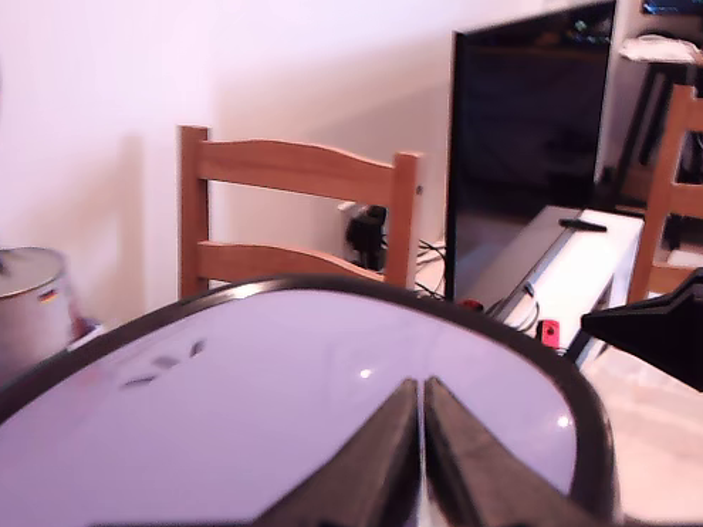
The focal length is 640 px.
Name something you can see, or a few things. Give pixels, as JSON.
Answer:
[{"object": "television", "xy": [526, 142]}]

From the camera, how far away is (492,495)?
0.278 feet

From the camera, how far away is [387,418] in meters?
0.11

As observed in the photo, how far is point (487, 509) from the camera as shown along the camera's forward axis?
81 mm

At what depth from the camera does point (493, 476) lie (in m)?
0.09

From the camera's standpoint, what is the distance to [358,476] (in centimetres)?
9.2

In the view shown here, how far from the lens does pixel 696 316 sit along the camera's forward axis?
17.56 inches

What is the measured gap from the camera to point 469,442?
100 mm
